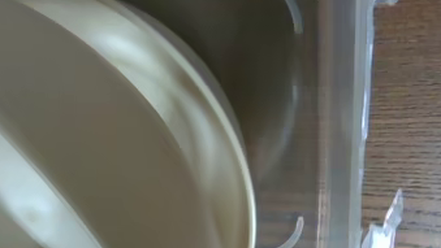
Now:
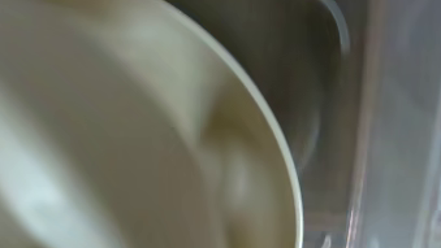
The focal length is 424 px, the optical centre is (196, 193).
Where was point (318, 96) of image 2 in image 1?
[276, 78]
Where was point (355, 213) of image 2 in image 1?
[323, 193]
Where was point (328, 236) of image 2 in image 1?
[300, 217]
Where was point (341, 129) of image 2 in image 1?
[302, 108]
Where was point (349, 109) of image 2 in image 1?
[308, 89]
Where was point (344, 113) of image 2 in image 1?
[303, 93]
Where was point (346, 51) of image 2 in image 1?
[299, 31]
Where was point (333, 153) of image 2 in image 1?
[297, 133]
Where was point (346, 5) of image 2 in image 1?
out of view
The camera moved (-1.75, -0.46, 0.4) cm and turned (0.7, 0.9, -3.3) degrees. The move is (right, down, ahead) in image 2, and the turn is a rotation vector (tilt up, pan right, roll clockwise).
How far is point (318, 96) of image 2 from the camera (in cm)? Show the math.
Match in image 1: (276, 78)
Lens distortion: small
Without the rotation = (276, 78) rotated by (-0.7, -0.9, 3.3) degrees = (275, 88)
Shift in x = 275 − 318 = -43 px
Pixels from centre = 275 − 196 = 79 px
Depth = (focal length × move right − pixels from centre × move ahead) ÷ shift = (424 × (-1.75) − 79 × 0.4) ÷ (-43) = (-742 − 31.6) ÷ (-43) = -773.6 ÷ (-43) = 18.0 cm
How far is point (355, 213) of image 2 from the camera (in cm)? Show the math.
Match in image 1: (323, 193)
Lens distortion: small
Without the rotation = (323, 193) rotated by (-0.7, -0.9, 3.3) degrees = (315, 205)
Shift in x = 315 − 355 = -40 px
Pixels from centre = 315 − 196 = 119 px
Depth = (focal length × move right − pixels from centre × move ahead) ÷ shift = (424 × (-1.75) − 119 × 0.4) ÷ (-40) = (-742 − 47.6) ÷ (-40) = -789.6 ÷ (-40) = 19.7 cm
